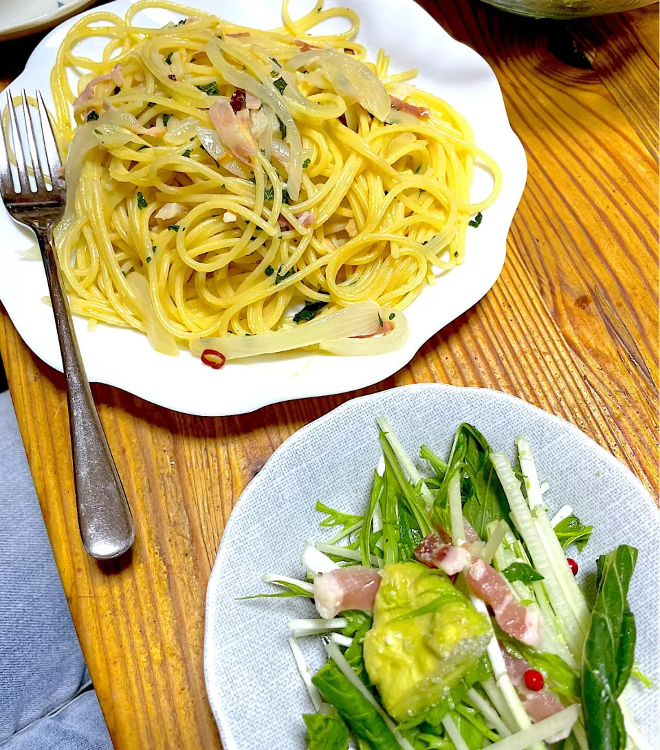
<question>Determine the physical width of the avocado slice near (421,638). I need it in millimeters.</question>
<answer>Around 47 mm, I'd say.</answer>
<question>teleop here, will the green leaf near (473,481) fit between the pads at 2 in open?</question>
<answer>Yes.</answer>
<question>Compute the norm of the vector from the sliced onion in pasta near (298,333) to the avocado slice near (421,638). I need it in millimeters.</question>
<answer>~135 mm</answer>
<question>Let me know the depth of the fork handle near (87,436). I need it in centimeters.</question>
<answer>Looks like 33.6 cm.</answer>
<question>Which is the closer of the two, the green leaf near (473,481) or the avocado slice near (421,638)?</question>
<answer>Closer: the avocado slice</answer>
